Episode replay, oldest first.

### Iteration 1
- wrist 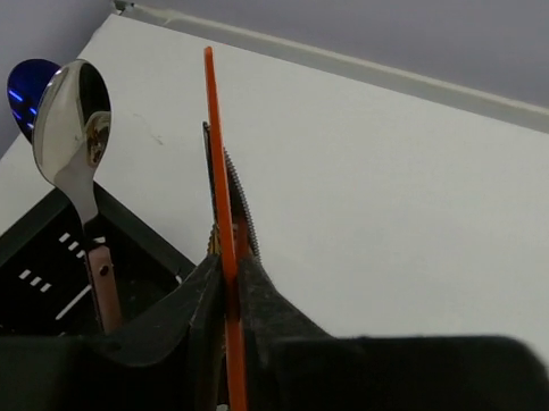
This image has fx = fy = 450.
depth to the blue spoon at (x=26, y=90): 20.2 cm

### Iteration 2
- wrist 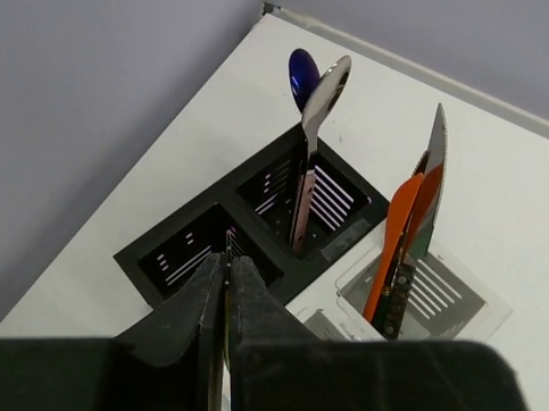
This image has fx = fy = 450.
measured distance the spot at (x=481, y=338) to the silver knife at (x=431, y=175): 11.5 cm
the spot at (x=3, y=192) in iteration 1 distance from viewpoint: 37.7 cm
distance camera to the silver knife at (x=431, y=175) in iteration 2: 30.1 cm
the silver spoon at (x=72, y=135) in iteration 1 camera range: 19.9 cm
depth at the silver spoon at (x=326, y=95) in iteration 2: 33.8 cm
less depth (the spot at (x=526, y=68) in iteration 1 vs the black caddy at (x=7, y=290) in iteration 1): the black caddy at (x=7, y=290) in iteration 1
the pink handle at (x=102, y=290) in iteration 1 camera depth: 23.7 cm
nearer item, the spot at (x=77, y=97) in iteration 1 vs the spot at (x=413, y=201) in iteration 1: the spot at (x=77, y=97) in iteration 1
